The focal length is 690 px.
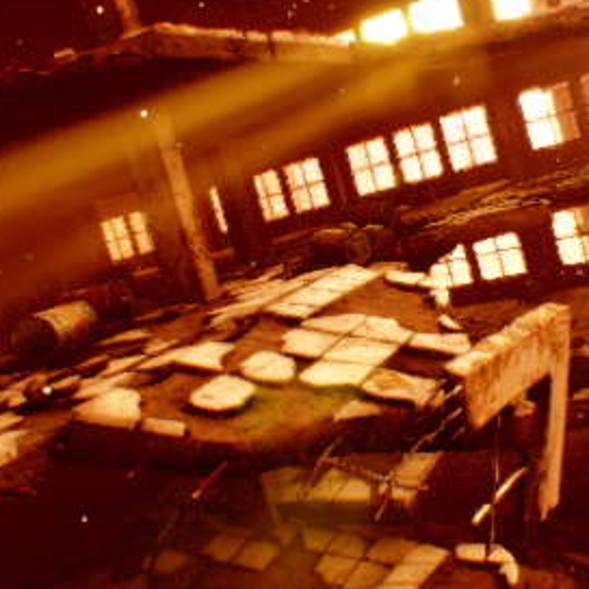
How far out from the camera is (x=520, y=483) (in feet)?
18.3

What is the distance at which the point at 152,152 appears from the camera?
9441 millimetres

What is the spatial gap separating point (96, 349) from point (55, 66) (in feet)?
10.1

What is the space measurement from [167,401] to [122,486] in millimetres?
8043

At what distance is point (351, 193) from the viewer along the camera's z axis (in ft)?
63.0

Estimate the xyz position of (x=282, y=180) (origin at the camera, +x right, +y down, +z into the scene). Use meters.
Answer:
(-0.28, -3.41, 20.25)

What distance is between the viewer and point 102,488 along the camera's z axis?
13.1 meters

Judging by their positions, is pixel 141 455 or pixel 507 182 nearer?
pixel 141 455

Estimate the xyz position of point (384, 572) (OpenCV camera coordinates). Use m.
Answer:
(1.15, 3.37, 8.81)

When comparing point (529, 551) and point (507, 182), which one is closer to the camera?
point (529, 551)

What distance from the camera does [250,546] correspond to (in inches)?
388

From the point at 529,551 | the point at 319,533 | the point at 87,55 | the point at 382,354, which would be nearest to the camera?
the point at 382,354

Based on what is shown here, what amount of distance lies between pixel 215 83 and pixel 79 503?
308 inches

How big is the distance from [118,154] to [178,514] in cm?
636

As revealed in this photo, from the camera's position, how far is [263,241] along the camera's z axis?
15.7 meters

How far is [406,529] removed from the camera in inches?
564

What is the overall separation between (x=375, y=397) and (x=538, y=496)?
1.60 meters

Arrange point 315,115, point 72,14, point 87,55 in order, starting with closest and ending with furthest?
point 87,55
point 72,14
point 315,115

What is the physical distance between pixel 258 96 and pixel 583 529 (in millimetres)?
8440

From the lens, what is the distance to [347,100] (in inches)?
552

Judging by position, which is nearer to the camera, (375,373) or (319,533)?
(375,373)

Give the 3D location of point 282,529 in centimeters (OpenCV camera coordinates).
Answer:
(-10, 322, 1011)

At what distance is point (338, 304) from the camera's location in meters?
7.39
